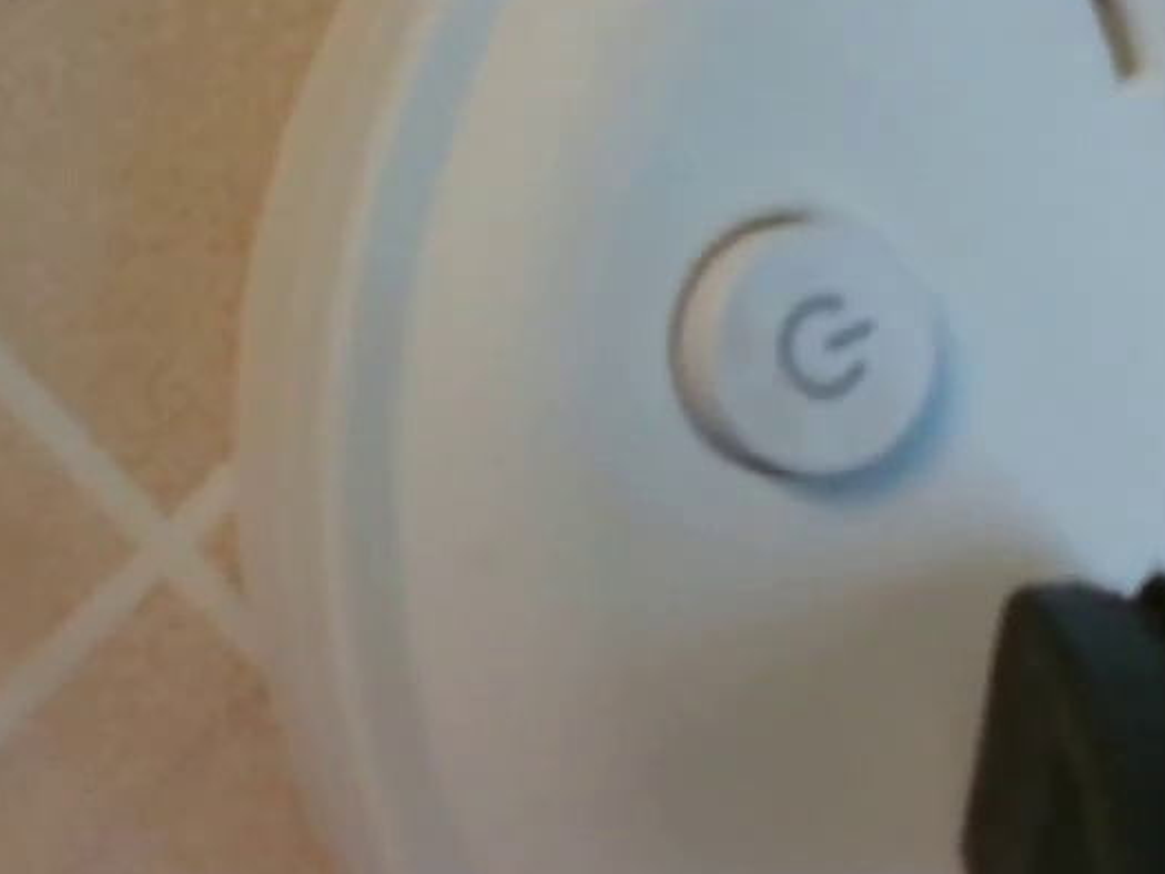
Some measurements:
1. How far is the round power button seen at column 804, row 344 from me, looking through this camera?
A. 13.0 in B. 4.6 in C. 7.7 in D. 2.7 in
B. 4.6 in
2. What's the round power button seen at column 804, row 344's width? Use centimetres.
1.6 cm
